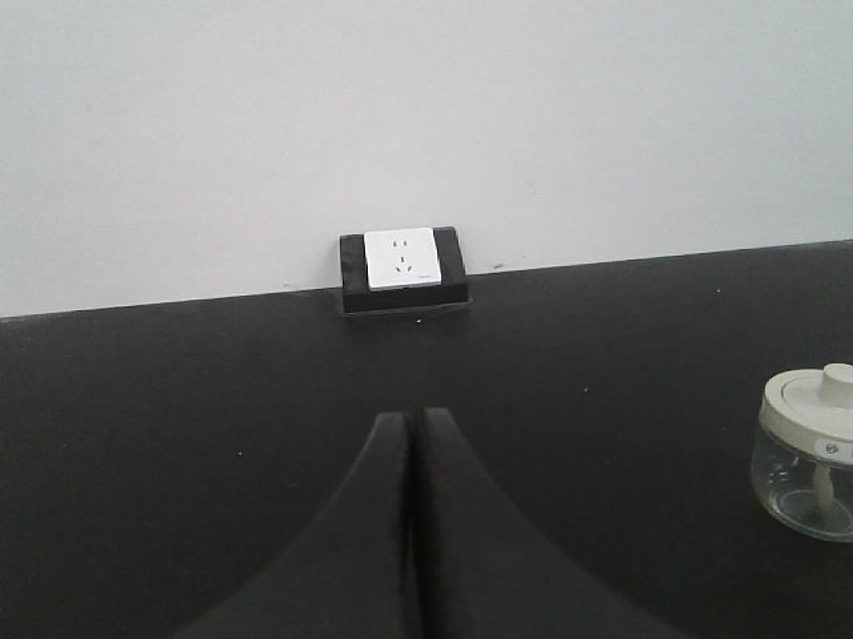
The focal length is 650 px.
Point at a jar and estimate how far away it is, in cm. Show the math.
Position in the image: (808, 451)
Endpoints: (801, 369), (801, 533)
Span in pixels = 533 - 369 = 164 px
Actual span ~ 9.7 cm
Depth = focal length * actual span / span in pixels = 650 * 9.7 / 164 = 38.4 cm
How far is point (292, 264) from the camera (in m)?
0.82
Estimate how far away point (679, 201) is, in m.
0.84
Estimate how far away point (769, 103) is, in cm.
80.3
